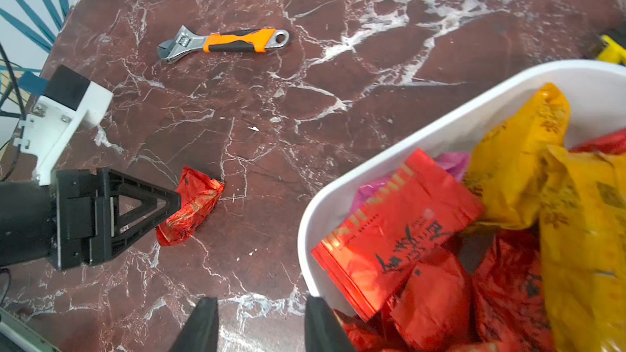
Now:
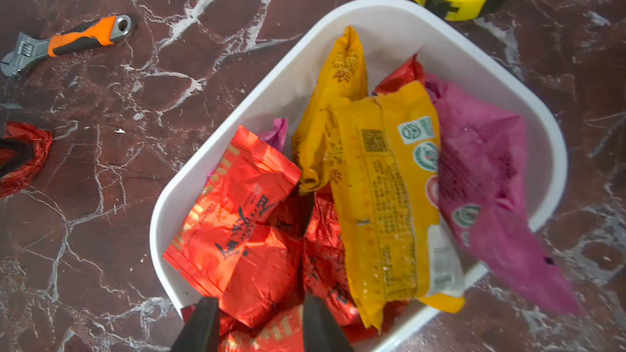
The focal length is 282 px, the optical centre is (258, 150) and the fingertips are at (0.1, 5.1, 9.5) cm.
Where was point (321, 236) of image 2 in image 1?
[493, 281]
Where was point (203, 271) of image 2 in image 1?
[356, 279]
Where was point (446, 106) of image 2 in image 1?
out of view
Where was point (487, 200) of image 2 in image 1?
out of view
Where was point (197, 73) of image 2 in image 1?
[344, 94]
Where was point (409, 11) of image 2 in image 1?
out of view
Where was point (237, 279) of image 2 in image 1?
[409, 296]
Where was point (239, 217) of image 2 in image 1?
[406, 236]
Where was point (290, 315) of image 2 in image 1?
[479, 349]
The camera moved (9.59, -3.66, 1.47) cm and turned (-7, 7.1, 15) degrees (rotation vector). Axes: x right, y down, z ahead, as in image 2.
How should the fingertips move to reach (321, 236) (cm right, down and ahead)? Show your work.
Match in image 1: (493, 281)
Lens distortion: small
Corrected for the turn = (493, 281) rotated by (7, -7.1, -15) degrees = (451, 180)
Shift in x = 451 - 321 = 130 px
Pixels from centre = 451 - 258 = 193 px
Depth = (focal length × move right - pixels from centre × move ahead) / shift = (282 × 9.59 - 193 × 1.47) / 130 = (2704.38 - 283.71) / 130 = 2420.67 / 130 = 18.6 cm
Right of the camera ≈ 4.1 cm
Down from the camera ≈ 5.3 cm
From the fingertips = (right, down, depth) - fingertips = (4.1, 5.3, 18.6) - (0.1, 5.1, 9.5) = (4.0, 0.2, 9.1) cm
Would the fingertips close on that exact spot? no
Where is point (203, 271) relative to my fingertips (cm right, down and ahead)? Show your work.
Match in image 1: (356, 279)
Lens distortion: small
Corrected for the turn = (356, 279) rotated by (7, -7.1, -15) degrees = (339, 213)
Shift in x = 339 - 203 = 136 px
Pixels from centre = 339 - 258 = 81 px
Depth = (focal length × move right - pixels from centre × move ahead) / shift = (282 × 9.59 - 81 × 1.47) / 136 = (2704.38 - 119.07) / 136 = 2585.31 / 136 = 19.0 cm
Right of the camera ≈ -3.8 cm
Down from the camera ≈ 7.6 cm
From the fingertips = (right, down, depth) - fingertips = (-3.8, 7.6, 19.0) - (0.1, 5.1, 9.5) = (-3.9, 2.5, 9.5) cm
Would the fingertips close on that exact spot? no
